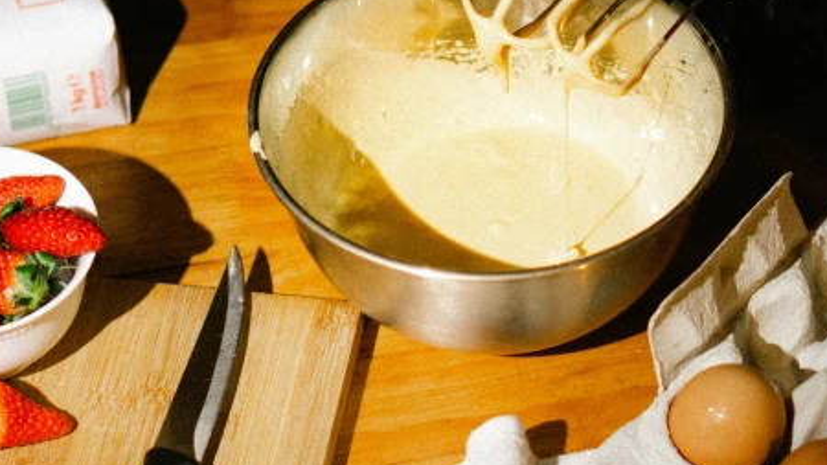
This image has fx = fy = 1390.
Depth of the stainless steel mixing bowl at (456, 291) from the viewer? 57.3 cm
